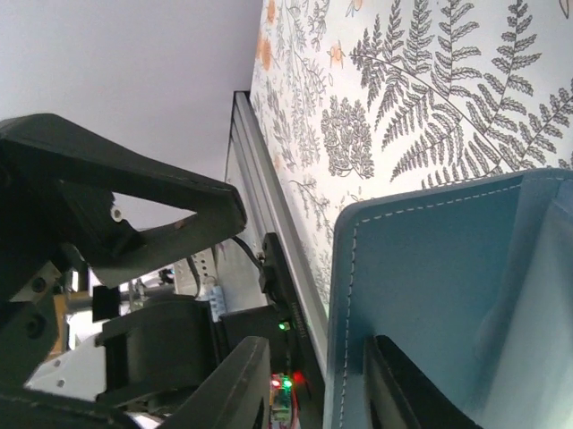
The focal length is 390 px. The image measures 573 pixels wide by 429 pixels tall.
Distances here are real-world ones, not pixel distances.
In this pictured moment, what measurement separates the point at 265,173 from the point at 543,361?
1.099 ft

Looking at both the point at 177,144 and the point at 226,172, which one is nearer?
the point at 177,144

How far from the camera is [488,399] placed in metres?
0.124

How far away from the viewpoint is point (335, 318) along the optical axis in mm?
88

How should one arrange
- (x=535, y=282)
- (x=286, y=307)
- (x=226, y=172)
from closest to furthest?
1. (x=535, y=282)
2. (x=286, y=307)
3. (x=226, y=172)

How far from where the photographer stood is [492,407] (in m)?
0.124

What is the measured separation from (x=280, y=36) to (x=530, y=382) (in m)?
0.311

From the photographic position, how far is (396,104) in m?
0.186

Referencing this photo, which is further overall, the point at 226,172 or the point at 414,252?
the point at 226,172

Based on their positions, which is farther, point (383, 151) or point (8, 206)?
point (383, 151)

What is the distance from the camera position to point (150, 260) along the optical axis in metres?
0.143

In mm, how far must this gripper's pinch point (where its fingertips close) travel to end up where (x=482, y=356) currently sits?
57

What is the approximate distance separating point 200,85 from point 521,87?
0.423 meters

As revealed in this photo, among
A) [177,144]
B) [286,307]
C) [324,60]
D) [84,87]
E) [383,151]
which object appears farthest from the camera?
[177,144]

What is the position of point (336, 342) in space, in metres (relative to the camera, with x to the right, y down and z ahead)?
(0.012, 0.030, 0.090)

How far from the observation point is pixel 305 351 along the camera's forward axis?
0.319 m

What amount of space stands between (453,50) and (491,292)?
9.6cm

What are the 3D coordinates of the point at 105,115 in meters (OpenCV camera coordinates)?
(-0.218, -0.120, 0.480)

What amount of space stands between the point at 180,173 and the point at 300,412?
0.961 feet

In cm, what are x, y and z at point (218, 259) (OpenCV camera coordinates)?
(-13.1, 8.9, 76.6)

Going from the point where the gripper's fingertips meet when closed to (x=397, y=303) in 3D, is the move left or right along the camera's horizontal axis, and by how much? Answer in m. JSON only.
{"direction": "right", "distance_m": 0.018}

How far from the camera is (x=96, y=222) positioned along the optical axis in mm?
142

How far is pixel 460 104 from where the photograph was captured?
14.5 centimetres

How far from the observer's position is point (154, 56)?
0.438 meters

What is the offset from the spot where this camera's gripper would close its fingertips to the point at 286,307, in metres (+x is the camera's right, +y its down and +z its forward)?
(-0.009, 0.049, 0.252)

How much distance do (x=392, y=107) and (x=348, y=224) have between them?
128mm

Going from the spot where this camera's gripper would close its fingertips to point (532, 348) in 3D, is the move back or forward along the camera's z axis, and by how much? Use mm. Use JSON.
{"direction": "forward", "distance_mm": 20}
